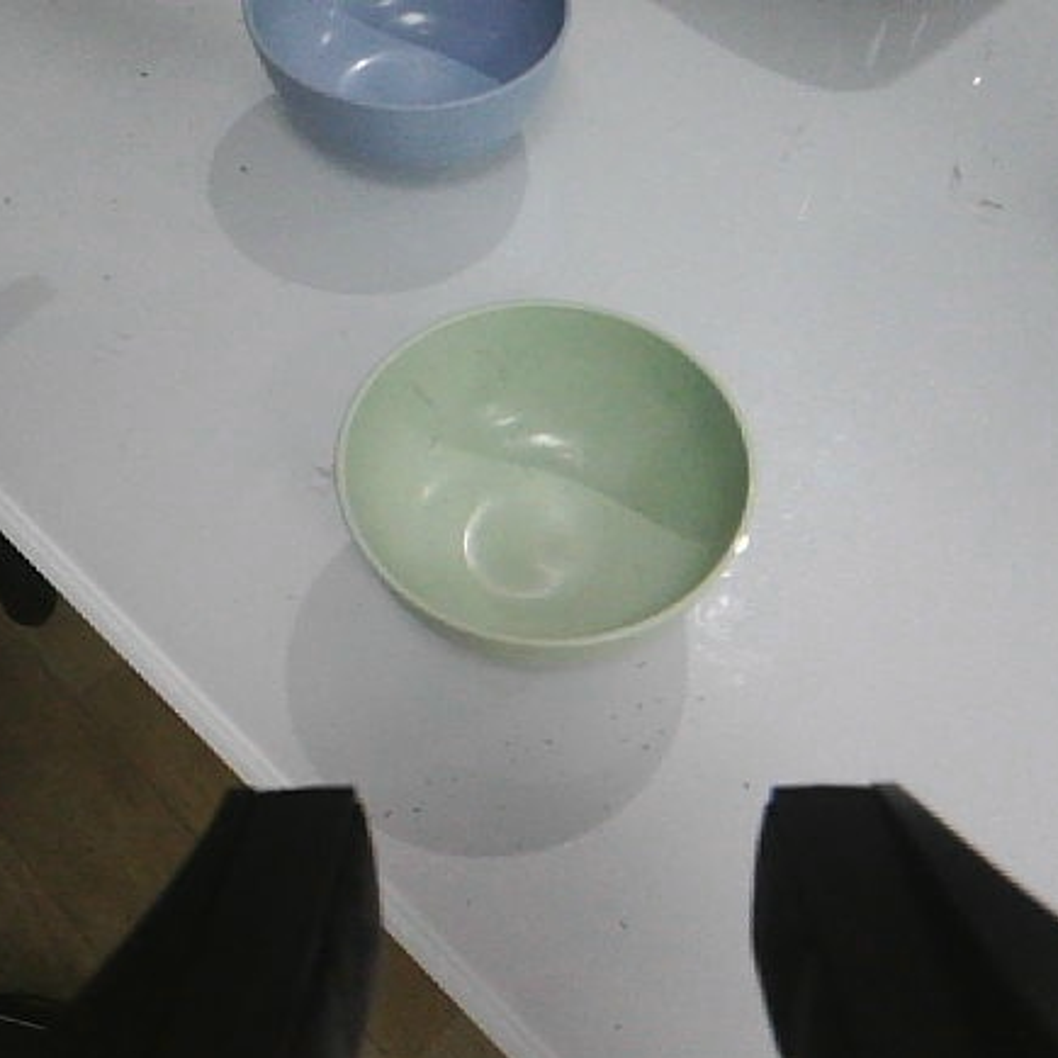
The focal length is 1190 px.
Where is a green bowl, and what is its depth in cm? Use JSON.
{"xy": [541, 463], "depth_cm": 42.6}
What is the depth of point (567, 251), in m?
0.505
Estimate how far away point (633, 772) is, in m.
0.391
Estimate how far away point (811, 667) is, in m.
0.413
